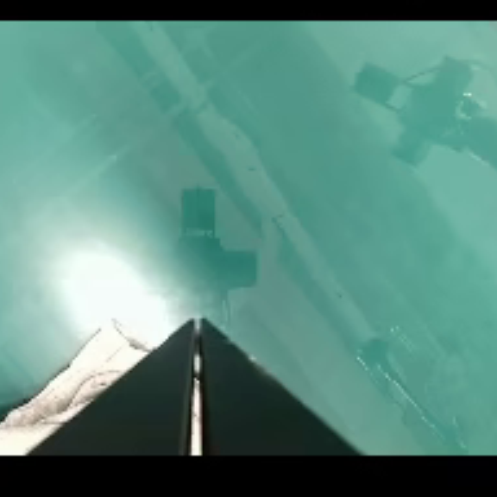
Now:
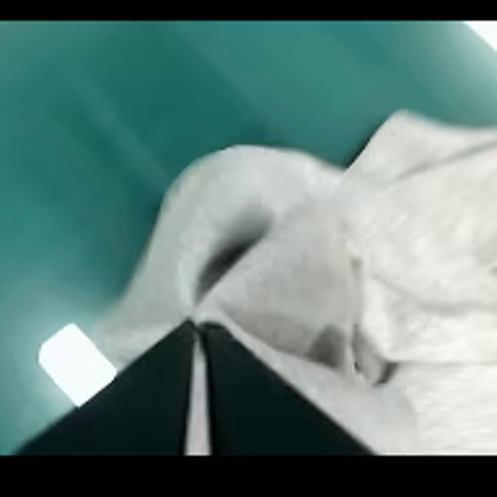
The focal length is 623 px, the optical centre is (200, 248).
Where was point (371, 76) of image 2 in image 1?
out of view
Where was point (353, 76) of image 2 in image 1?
out of view
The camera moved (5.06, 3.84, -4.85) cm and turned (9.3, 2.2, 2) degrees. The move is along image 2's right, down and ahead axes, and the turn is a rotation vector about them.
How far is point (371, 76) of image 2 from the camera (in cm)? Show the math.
Match in image 1: out of view, so can't triangulate
Estimated depth: about 51.3 cm
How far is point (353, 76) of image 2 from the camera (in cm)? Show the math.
Match in image 1: out of view, so can't triangulate
Estimated depth: about 51.2 cm
